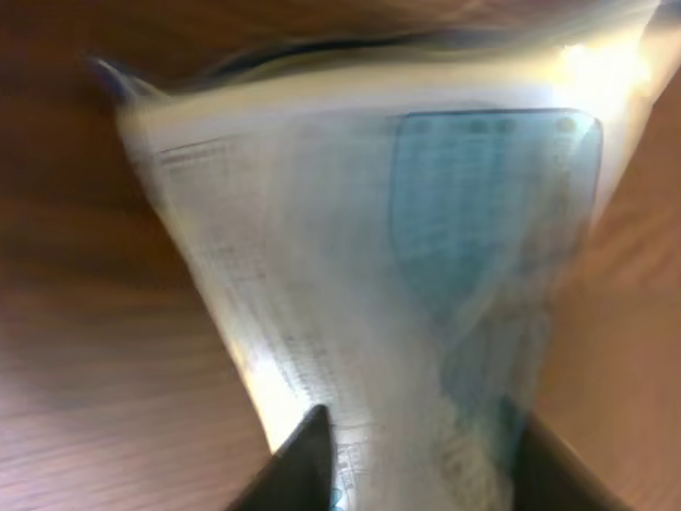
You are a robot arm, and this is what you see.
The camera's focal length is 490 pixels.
how far up or down should you move the gripper, in its own frame, to line up on the bag @ (381, 174), in meters?
=> Up 0.030 m
how much further does the gripper need to advance to be level with the bag @ (381, 174)
(Unit: meters)
=> Approx. 0.095 m
State the lateral offset of the bag @ (381, 174) with respect to the gripper tips. (Unit: meters)
=> Left 0.009 m
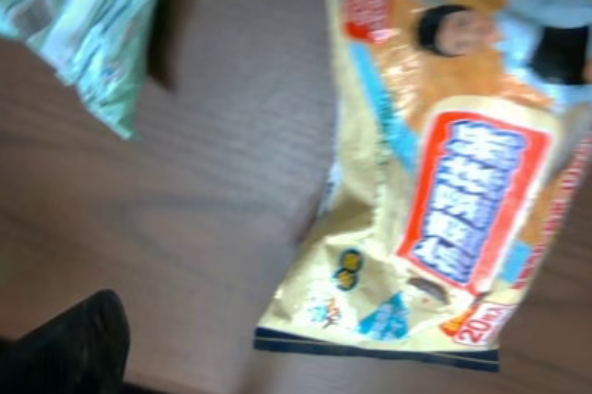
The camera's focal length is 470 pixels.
how far up or down should you move the gripper, in its own frame, to line up on the cream snack packet @ (496, 19), in meters?
=> Up 0.046 m
how much further does the gripper need to advance to be level with the cream snack packet @ (496, 19)
(Unit: meters)
=> Approx. 0.080 m
State the lateral offset of the cream snack packet @ (496, 19) with respect to the gripper tips. (Unit: meters)
=> Right 0.047 m
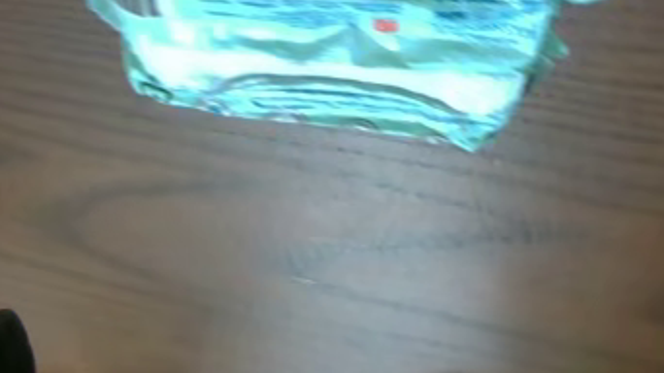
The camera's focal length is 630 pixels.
how far up or down should you move the gripper, in its own frame, to line up on the green packet @ (323, 2), in meters?
=> Up 0.040 m
how much further does the gripper need to advance to be level with the green packet @ (323, 2)
(Unit: meters)
=> Approx. 0.052 m
State the lateral offset of the green packet @ (323, 2) with respect to the gripper tips. (Unit: meters)
=> Left 0.002 m
